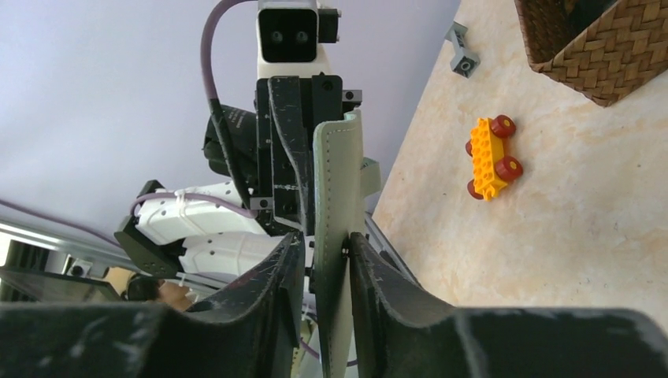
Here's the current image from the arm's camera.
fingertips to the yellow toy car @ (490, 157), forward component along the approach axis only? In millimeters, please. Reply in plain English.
The gripper's remaining advance to be level with the yellow toy car @ (490, 157) is 202 mm.
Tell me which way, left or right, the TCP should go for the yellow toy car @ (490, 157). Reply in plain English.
To bring the tool in line with the yellow toy car @ (490, 157), nudge it right.
